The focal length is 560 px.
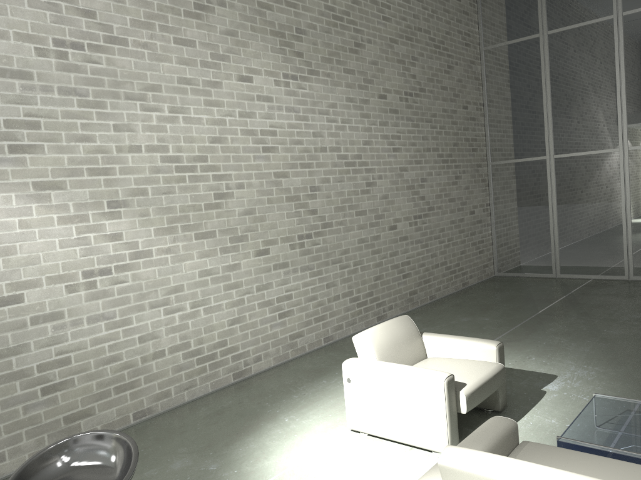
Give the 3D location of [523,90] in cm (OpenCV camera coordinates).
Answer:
(338, -249, 925)

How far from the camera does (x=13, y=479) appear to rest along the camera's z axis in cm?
193

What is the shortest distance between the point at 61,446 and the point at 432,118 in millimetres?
7316

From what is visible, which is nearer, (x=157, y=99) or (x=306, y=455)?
(x=306, y=455)

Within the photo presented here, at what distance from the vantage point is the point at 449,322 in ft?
22.9

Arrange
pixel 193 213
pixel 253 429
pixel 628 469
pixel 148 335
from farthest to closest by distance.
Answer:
pixel 193 213
pixel 148 335
pixel 253 429
pixel 628 469

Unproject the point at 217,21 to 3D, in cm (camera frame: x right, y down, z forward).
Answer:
(-98, -208, 528)

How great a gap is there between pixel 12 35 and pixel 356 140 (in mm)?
3994

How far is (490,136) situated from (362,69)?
12.0 feet

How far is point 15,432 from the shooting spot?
388 centimetres

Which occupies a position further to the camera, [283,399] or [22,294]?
[283,399]

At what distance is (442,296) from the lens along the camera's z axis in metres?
8.50

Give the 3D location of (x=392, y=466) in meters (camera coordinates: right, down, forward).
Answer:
(0.45, 1.43, 3.50)

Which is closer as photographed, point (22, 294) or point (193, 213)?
point (22, 294)

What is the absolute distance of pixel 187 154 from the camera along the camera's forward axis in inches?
197

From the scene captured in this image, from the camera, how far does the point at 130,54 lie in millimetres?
4584

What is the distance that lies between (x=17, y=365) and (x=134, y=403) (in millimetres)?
1019

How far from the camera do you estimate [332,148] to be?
6551mm

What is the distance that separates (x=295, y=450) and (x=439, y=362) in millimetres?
1249

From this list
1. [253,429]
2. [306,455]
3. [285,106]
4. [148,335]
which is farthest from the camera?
[285,106]

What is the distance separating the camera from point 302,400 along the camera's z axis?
4754 millimetres

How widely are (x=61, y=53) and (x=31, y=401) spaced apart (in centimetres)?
256

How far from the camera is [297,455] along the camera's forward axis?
3.77 m
